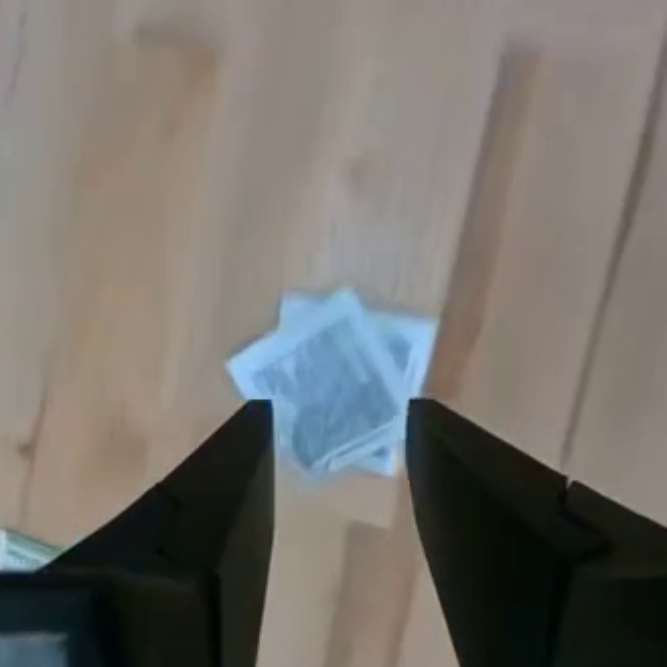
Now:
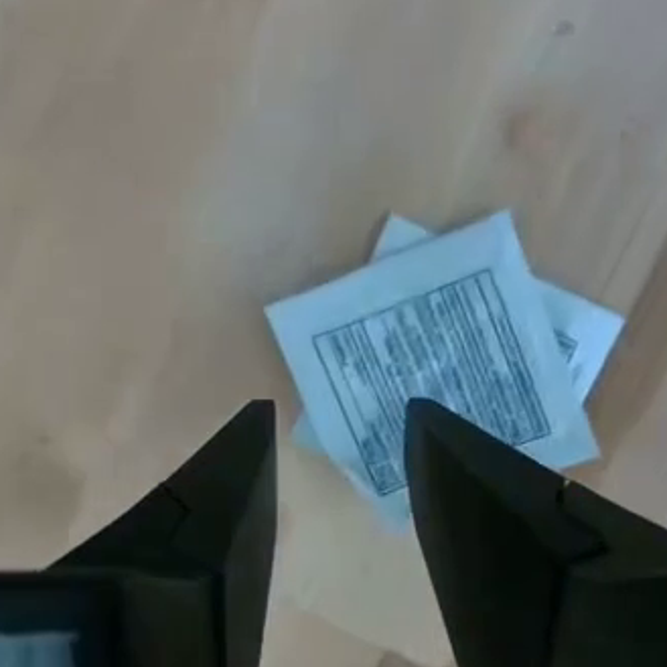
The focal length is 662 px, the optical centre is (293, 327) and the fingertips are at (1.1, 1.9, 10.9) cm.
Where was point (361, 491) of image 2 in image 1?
[294, 466]
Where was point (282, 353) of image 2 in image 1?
[238, 388]
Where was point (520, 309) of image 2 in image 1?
[367, 340]
